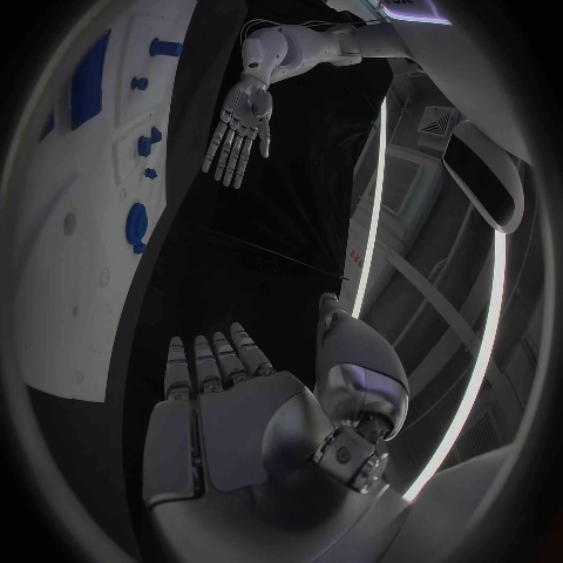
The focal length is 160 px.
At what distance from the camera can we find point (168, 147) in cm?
23.7

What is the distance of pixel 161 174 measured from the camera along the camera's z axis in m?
0.250

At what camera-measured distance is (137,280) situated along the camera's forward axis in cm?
25.8

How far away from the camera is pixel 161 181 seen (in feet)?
0.855

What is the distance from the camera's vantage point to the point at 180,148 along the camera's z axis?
0.982ft

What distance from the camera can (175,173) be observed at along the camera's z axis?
0.329 meters

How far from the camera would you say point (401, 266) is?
143.7 centimetres

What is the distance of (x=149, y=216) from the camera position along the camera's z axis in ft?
0.836
